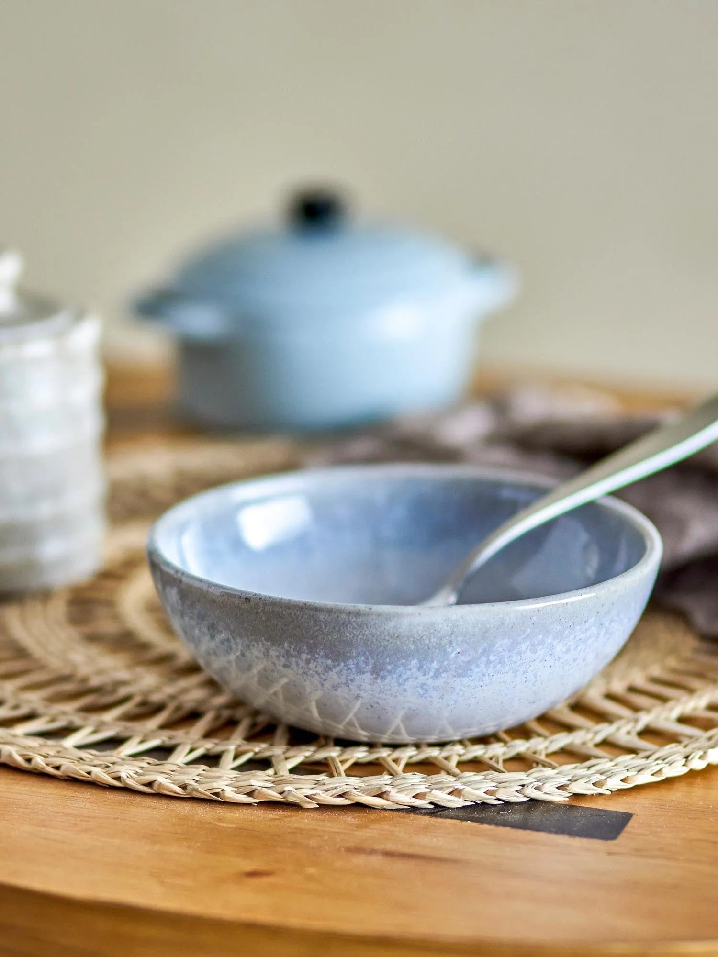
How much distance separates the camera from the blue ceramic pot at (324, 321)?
0.736 m.
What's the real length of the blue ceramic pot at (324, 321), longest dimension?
0.160 m.
